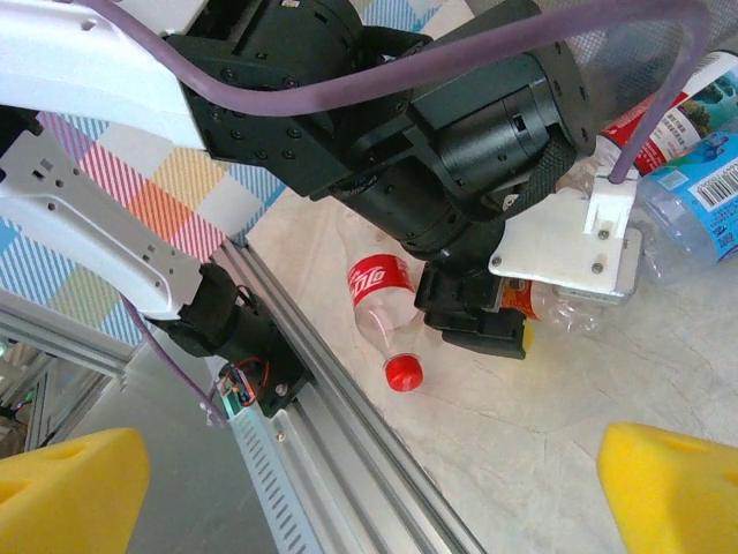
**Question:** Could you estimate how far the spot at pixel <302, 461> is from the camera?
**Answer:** 43.6 cm.

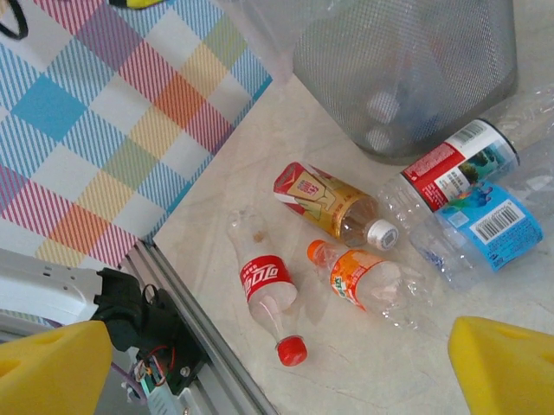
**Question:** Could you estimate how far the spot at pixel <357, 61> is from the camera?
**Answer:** 30.1 cm.

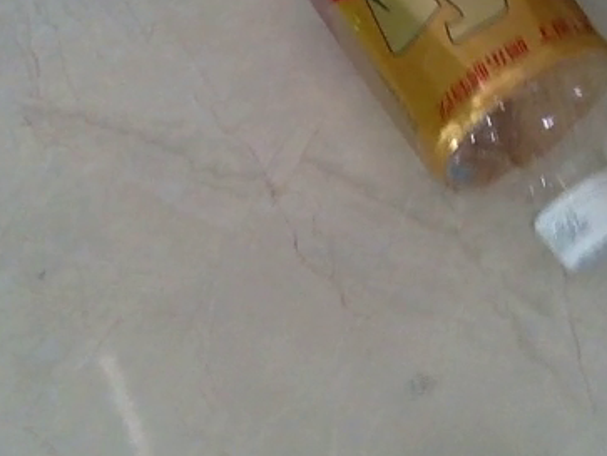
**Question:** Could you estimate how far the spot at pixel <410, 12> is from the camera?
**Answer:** 19.3 cm.

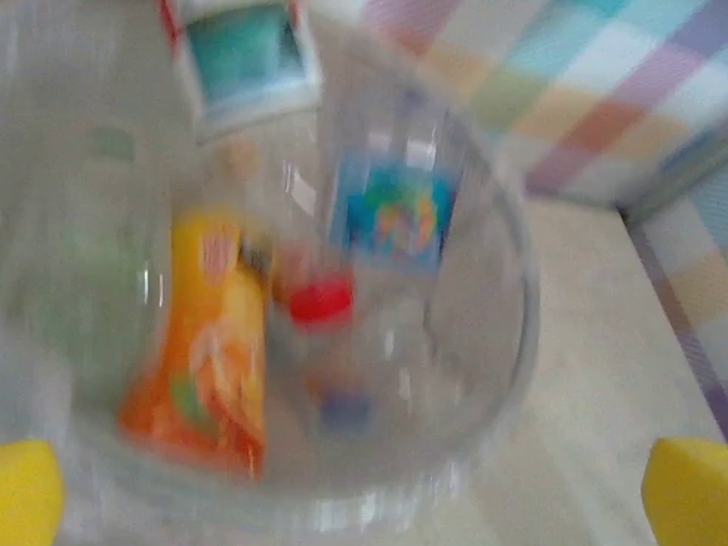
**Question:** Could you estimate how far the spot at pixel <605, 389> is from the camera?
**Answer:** 70.0 cm.

